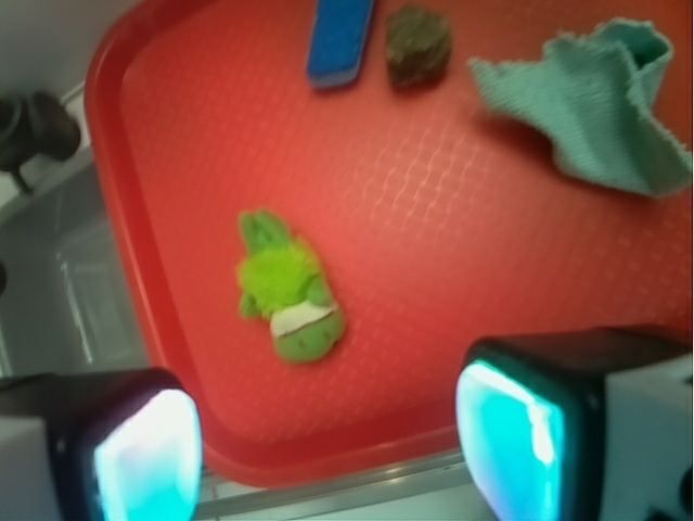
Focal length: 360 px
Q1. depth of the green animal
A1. ~16.2 centimetres

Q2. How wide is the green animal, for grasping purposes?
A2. ~4.3 centimetres

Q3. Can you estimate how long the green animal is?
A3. ~7.7 centimetres

